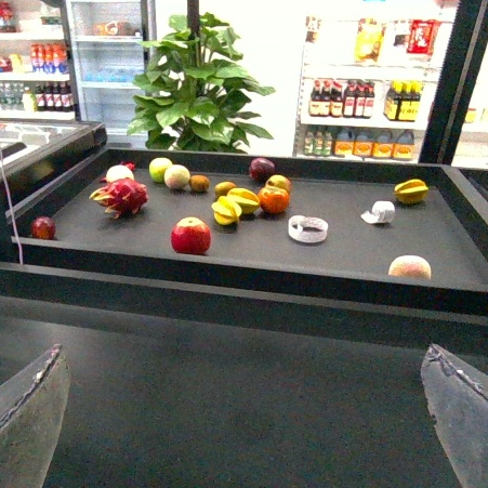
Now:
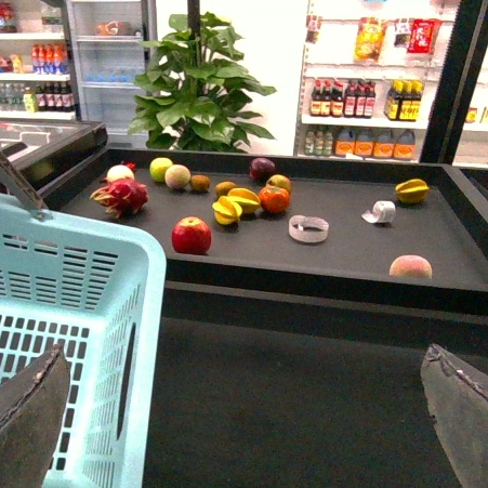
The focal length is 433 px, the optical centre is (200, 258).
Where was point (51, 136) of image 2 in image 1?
[50, 136]
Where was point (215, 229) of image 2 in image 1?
[215, 230]
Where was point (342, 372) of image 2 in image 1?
[342, 373]
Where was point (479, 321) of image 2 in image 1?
[479, 322]
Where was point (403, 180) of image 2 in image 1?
[402, 180]
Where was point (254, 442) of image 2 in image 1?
[254, 442]
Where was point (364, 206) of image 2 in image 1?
[363, 206]
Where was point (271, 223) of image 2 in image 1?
[270, 223]
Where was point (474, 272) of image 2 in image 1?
[473, 272]
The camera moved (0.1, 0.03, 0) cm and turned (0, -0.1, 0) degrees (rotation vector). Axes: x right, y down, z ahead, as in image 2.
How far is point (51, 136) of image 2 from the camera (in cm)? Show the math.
Match in image 1: (50, 136)
Lens distortion: small
Corrected for the turn = (50, 136) rotated by (0, 0.1, 0) degrees = (51, 136)
Shift in x = 51 − 51 = 0 px, too small to triangulate
Depth by eye ≈ 146.6 cm
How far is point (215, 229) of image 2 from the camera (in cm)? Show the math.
Match in image 1: (215, 230)
Lens distortion: small
Corrected for the turn = (215, 230) rotated by (0, 0.1, 0) degrees = (216, 230)
Shift in x = 216 − 215 = 1 px, too small to triangulate
Depth by eye ≈ 114.9 cm
